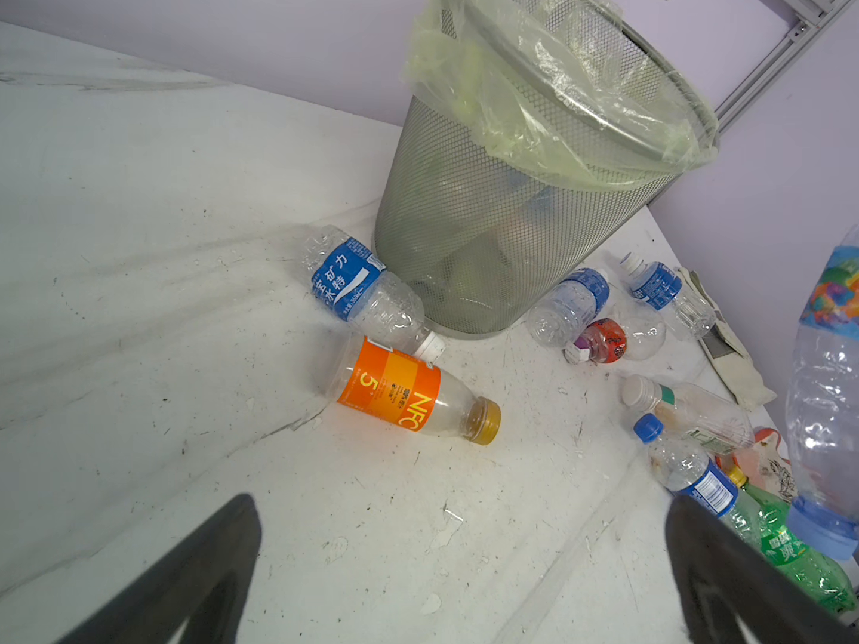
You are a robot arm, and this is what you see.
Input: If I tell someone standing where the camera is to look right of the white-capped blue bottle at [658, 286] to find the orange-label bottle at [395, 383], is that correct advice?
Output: no
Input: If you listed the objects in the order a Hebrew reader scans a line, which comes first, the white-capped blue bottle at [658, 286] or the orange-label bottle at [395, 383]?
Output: the white-capped blue bottle
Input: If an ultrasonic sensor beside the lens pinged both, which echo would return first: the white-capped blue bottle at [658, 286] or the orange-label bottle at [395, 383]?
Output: the orange-label bottle
